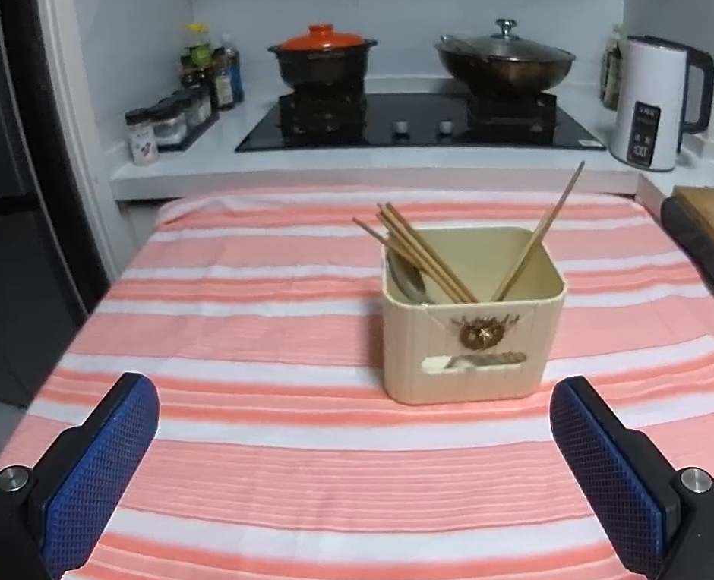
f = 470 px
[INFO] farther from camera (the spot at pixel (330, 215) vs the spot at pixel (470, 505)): the spot at pixel (330, 215)
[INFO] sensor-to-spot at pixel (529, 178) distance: 76 centimetres
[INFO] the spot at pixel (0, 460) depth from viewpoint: 37 centimetres
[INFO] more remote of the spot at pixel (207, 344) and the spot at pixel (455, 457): the spot at pixel (207, 344)
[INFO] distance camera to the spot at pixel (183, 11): 105 centimetres
